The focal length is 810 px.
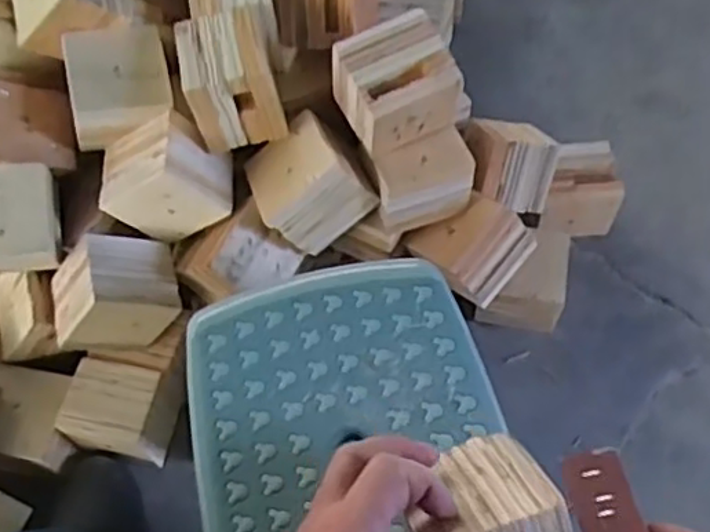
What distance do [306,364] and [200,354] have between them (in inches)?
3.33

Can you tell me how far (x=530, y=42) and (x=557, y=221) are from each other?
0.376 m

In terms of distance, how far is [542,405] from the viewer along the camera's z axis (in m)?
0.912

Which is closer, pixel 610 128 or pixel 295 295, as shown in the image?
pixel 295 295

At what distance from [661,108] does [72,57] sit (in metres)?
0.785

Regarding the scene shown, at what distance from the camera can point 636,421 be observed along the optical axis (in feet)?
2.963

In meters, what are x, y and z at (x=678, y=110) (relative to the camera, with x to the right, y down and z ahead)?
(0.449, -0.215, 1.137)

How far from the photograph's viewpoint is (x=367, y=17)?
0.869 meters

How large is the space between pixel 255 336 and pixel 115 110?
31.9 cm

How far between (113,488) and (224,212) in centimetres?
33.1

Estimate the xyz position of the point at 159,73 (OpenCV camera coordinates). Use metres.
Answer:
(-0.203, -0.199, 0.837)

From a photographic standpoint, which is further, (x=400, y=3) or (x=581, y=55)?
(x=581, y=55)

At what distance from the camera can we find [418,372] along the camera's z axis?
24.14 inches

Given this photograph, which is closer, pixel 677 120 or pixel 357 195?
pixel 357 195

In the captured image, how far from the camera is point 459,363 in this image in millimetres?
615

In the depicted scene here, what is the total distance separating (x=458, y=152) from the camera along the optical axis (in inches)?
32.14

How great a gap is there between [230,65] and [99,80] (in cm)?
13.9

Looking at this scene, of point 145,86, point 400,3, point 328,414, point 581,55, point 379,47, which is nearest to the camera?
point 328,414

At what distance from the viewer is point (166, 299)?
2.789 ft

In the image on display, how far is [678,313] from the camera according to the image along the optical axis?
0.972m

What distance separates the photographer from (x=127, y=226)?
33.72 inches

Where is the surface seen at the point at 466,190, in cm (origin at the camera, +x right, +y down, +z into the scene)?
(11.3, -7.6, 82.5)

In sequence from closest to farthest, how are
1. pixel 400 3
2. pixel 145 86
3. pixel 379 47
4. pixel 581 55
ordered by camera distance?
pixel 379 47
pixel 145 86
pixel 400 3
pixel 581 55
